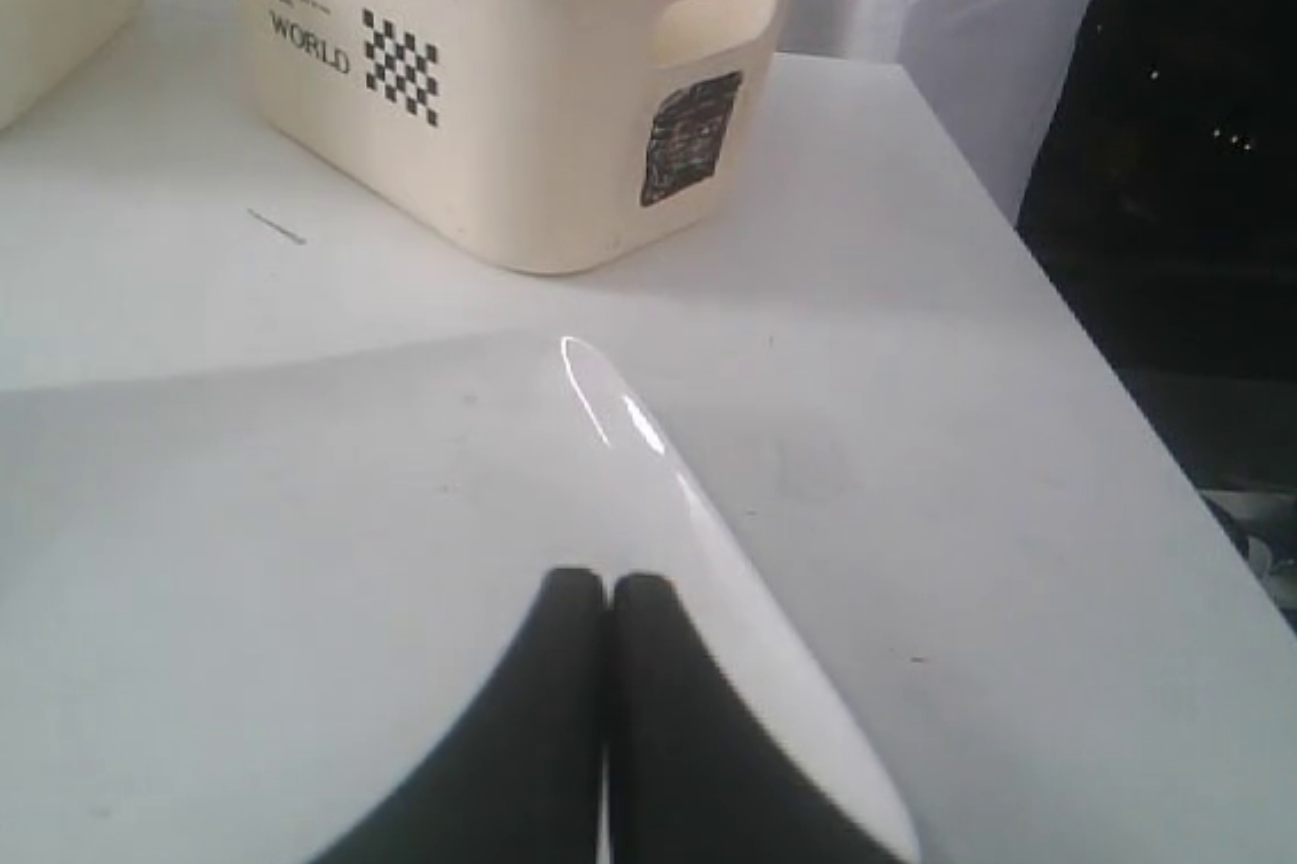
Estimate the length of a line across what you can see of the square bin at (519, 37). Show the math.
True size ≈ 24.2 cm
Edge pixels: (250, 58), (771, 58)
Size in pixels = 771 − 250 = 521 px
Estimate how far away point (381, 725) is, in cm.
29.1
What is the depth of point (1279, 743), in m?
0.321
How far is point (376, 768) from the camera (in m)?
0.281
